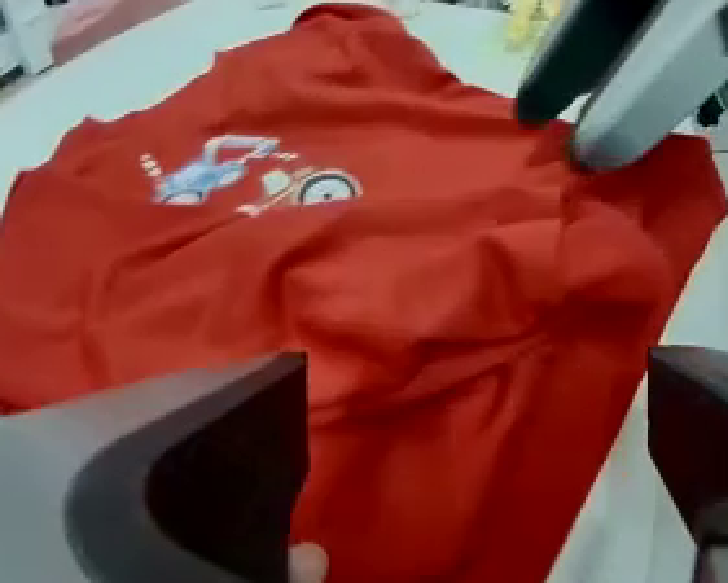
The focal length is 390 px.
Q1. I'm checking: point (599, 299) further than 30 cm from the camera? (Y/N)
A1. N

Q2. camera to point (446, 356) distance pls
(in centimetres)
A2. approx. 17 cm

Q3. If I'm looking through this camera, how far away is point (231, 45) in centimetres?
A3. approx. 44 cm

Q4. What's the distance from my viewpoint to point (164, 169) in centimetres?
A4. approx. 29 cm

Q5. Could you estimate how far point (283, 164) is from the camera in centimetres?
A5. approx. 27 cm

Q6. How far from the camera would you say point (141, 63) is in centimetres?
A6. approx. 45 cm

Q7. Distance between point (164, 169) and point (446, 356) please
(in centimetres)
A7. approx. 25 cm

